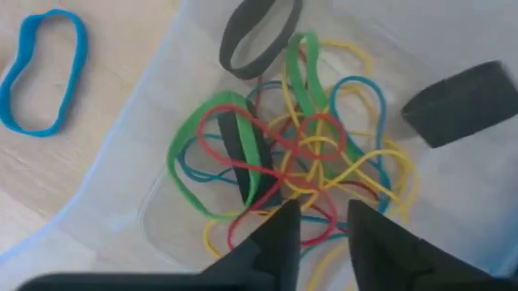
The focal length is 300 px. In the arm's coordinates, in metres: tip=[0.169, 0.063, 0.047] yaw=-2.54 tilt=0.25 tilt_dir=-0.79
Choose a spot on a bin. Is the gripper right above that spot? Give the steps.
Bin: at (110, 176)
Going straight down, the gripper lands at: (319, 187)
Gap right in the picture: about -0.120 m
Gap up in the picture: about 0.004 m
Picture right, in the arm's axes = (cos(yaw), sin(yaw)) = (cos(-2.54), sin(-2.54)) = (-0.824, -0.566)
Picture up, in the arm's axes = (-sin(yaw), cos(yaw)) = (0.566, -0.824)
Move = gap right * picture right + gap up * picture up = -0.120 * (-0.824, -0.566) + 0.004 * (0.566, -0.824) = (0.101, 0.065) m
Goal = tip + move = (0.169, 0.063) + (0.101, 0.065) = (0.270, 0.128) m
Length of the move = sqrt(0.101^2 + 0.065^2) = 0.120 m
Lined up (within 0.02 m)? 0.120 >= 0.02, so no
